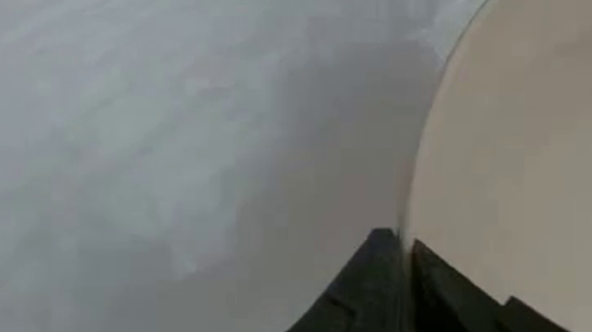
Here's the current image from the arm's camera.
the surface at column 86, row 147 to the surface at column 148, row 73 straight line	33 millimeters
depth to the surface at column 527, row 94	137 millimeters
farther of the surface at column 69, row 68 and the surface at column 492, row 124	the surface at column 69, row 68
